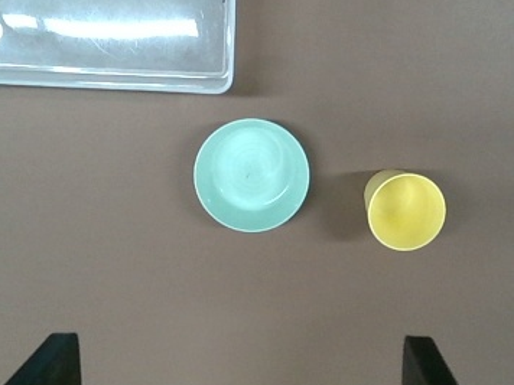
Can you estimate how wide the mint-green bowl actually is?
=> About 123 millimetres.
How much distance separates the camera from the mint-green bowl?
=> 623 millimetres.
